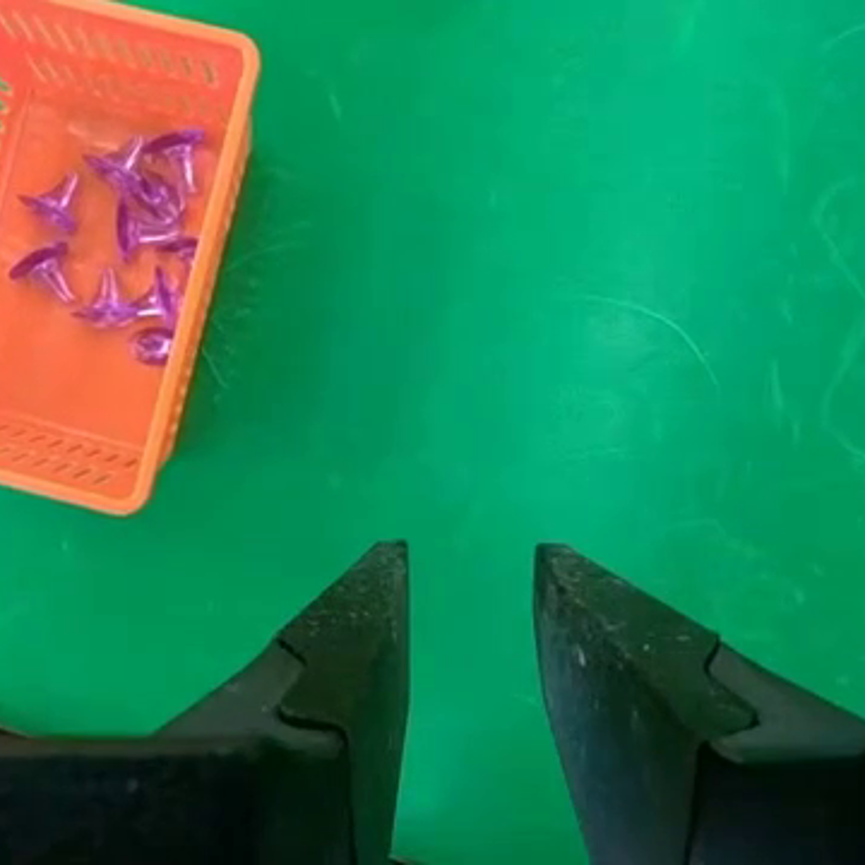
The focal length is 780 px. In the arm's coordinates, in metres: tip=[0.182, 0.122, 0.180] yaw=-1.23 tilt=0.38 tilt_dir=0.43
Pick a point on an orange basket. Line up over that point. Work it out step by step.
Orange basket: at (25, 251)
Going straight down, the gripper lands at: (450, 505)
Offset right in the image ≈ -0.158 m
Offset up in the image ≈ 0.096 m
Image right, in the arm's axes = (cos(yaw), sin(yaw)) = (cos(-1.23), sin(-1.23)) = (0.334, -0.942)
Image up, in the arm's axes = (-sin(yaw), cos(yaw)) = (0.942, 0.334)
Move = offset right × image right + offset up × image up = -0.158 × (0.334, -0.942) + 0.096 × (0.942, 0.334) = (0.038, 0.181) m
New position = tip + move = (0.182, 0.122) + (0.038, 0.181) = (0.220, 0.303) m
Length of the move = √(0.038² + 0.181²) = 0.185 m
Already lined up (within 0.02 m)? 0.185 ≥ 0.02, so no
